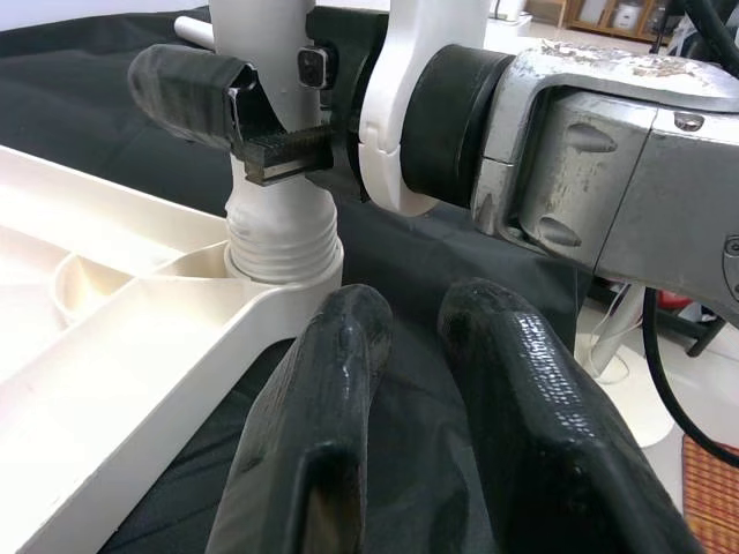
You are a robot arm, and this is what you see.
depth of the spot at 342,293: 9.3 centimetres
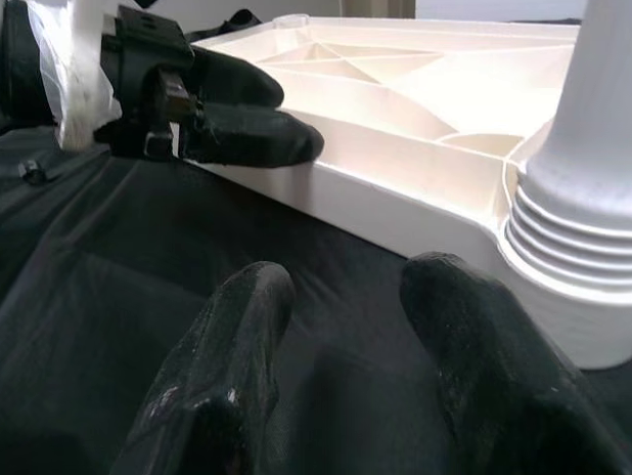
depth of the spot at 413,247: 17.0 centimetres
